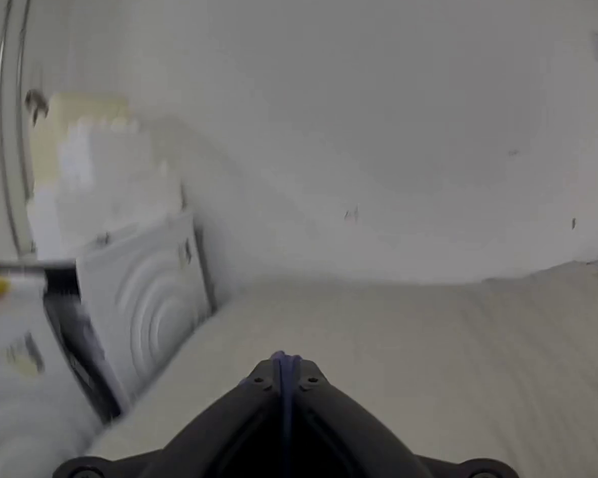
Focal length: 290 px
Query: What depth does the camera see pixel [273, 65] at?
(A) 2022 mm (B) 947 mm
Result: B
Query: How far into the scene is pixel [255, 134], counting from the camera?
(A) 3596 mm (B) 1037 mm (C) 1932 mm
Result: B
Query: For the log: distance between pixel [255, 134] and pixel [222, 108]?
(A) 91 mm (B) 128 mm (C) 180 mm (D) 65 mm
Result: C
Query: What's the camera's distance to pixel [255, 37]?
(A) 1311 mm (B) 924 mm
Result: B
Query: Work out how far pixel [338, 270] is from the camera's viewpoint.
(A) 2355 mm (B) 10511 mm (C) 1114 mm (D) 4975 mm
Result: C
